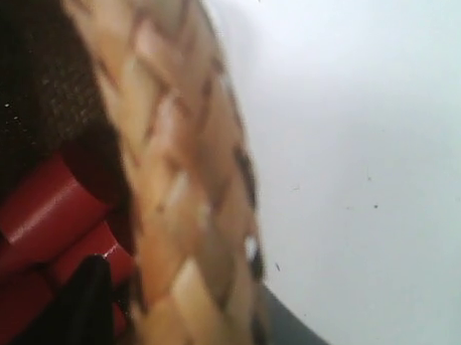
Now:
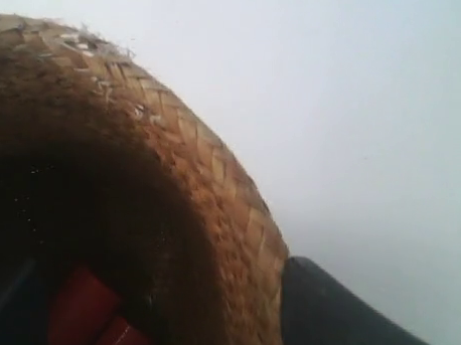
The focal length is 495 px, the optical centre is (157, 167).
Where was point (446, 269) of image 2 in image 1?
out of view
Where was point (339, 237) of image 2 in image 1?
[391, 105]
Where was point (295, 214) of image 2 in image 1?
[337, 75]
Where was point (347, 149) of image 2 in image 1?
out of view
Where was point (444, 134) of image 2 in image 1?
out of view
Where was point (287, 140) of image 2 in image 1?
out of view
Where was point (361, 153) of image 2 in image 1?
out of view
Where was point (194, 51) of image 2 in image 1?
out of view
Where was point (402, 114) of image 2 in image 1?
out of view
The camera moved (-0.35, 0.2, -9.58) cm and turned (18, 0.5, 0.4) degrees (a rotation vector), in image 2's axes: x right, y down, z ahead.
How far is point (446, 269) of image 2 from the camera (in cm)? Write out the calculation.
Same point in image 1: out of view, so can't triangulate
Depth by eye ~ 41.8 cm
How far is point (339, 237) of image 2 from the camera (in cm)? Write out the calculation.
Same point in image 1: (391, 105)
Lens distortion: small
With the camera's turn undone = (391, 105) rotated by (-18, -0.5, -0.4) degrees = (388, 260)
Shift in x = 388 - 339 = 49 px
Pixels from centre = 388 - 157 = 231 px
Depth = (focal length * move right - pixels from centre * move ahead) / shift = (495 * (-0.35) - 231 * (-9.58)) / 49 = (-173.25 - (-2212.98)) / 49 = 2039.73 / 49 = 41.6 cm
